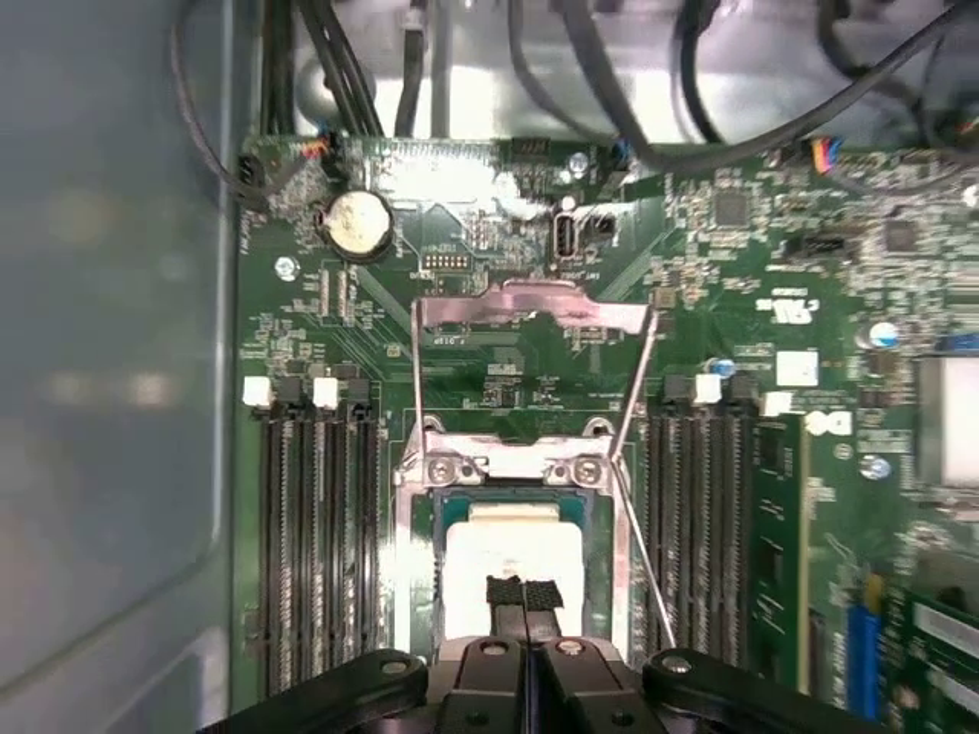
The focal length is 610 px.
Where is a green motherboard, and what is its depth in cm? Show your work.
Position in the image: (800, 294)
Edge pixels: (236, 423), (917, 428)
Apparent span = √((917 − 236)² + (428 − 423)²) = 681 px
Physical span ≈ 22.8 cm
Distance = focal length × physical span / apparent span = 610 × 22.8 / 681 = 20.4 cm
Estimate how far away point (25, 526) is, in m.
0.110
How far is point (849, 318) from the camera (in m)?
0.204
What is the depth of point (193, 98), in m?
0.171
